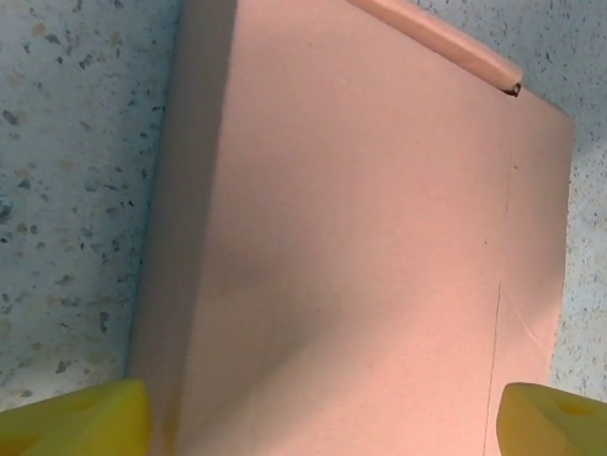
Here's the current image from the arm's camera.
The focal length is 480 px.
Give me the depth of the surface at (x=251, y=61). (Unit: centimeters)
Approximately 9.7 cm.
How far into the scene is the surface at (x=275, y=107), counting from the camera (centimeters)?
Approximately 10.1 cm.
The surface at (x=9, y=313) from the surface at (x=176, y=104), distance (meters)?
Approximately 0.062 m.
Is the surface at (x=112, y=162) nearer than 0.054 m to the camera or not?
Nope.
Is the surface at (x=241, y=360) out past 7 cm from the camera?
Yep.
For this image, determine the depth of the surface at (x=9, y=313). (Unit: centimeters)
Approximately 10.9 cm.
